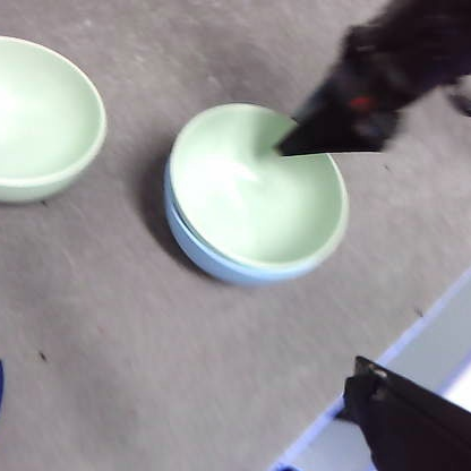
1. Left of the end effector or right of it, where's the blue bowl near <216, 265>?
right
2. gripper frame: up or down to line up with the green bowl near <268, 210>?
down
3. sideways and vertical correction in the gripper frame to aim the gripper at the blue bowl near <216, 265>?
right by 1.1 inches, then down by 2.1 inches
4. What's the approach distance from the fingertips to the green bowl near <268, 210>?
12.3 inches
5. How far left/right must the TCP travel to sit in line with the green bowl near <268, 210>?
right by 3.0 inches
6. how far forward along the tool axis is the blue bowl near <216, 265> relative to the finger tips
9.1 inches
